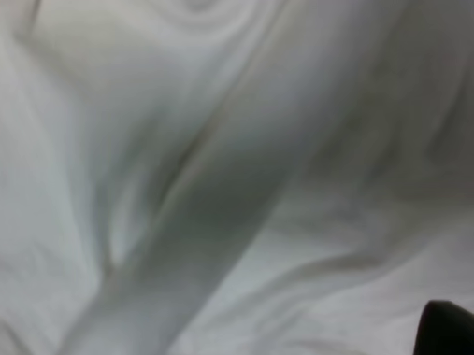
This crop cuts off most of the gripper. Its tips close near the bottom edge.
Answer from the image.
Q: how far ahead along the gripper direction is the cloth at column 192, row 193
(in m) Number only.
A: 0.105
